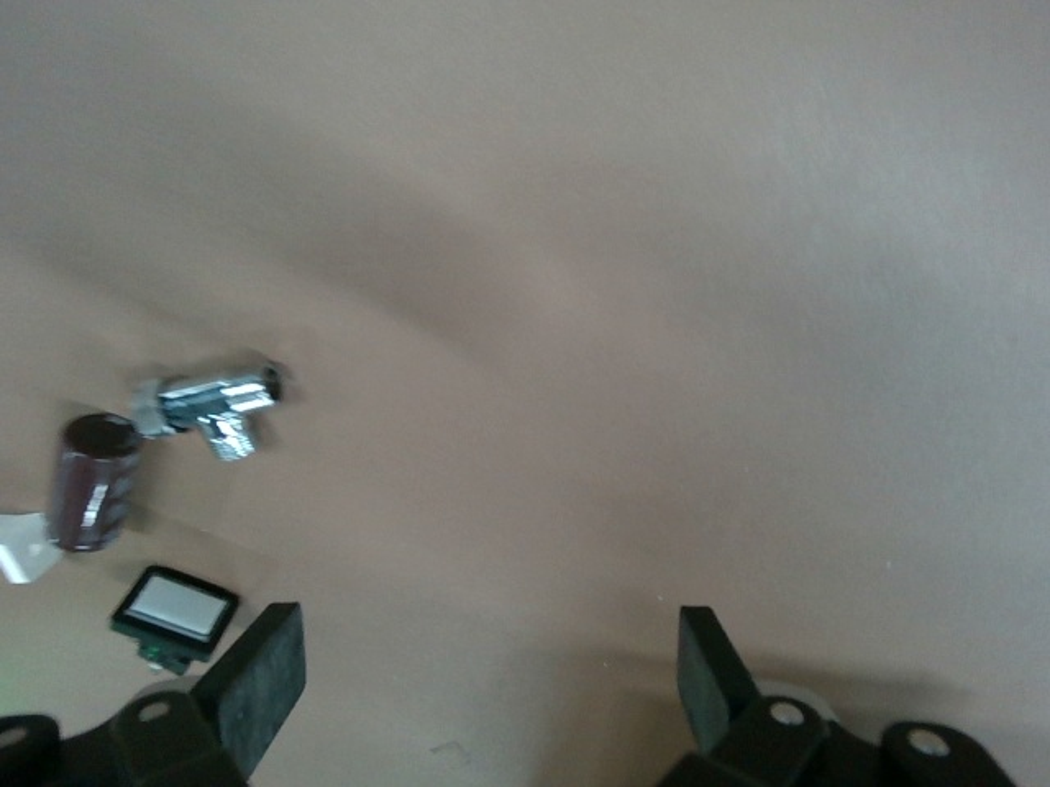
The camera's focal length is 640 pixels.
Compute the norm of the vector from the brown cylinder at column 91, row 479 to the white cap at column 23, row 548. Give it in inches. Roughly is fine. About 3 inches
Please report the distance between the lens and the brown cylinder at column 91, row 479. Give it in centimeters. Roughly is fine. About 27 centimeters
